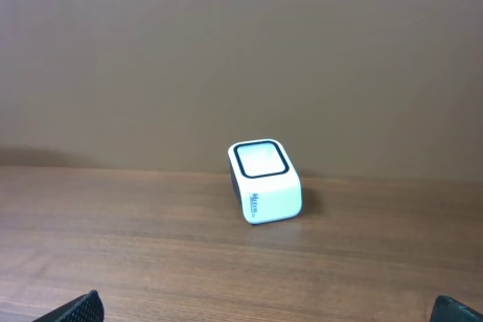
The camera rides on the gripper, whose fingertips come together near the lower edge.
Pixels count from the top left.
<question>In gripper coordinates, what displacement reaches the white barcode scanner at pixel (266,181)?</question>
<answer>3mm to the left, 121mm down and 370mm forward</answer>
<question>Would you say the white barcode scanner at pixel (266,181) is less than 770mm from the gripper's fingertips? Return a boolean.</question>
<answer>True</answer>
